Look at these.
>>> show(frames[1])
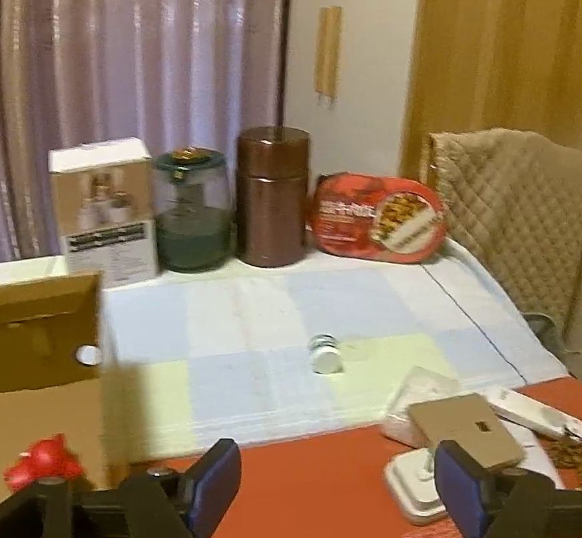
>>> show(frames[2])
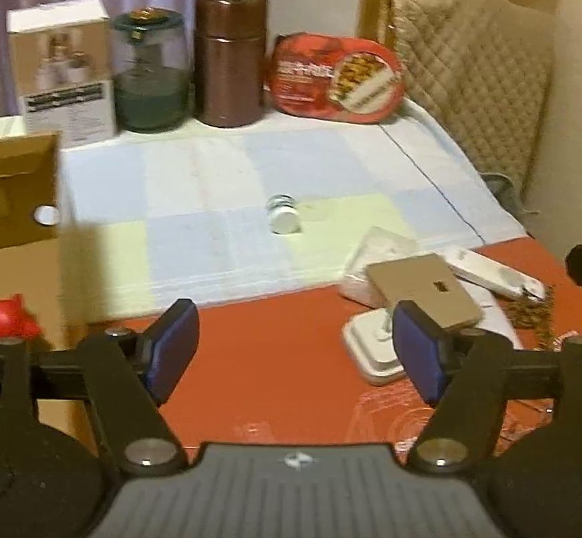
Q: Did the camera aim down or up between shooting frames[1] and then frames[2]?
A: down
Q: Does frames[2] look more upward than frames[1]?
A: no
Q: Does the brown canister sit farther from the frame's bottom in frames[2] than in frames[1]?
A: yes
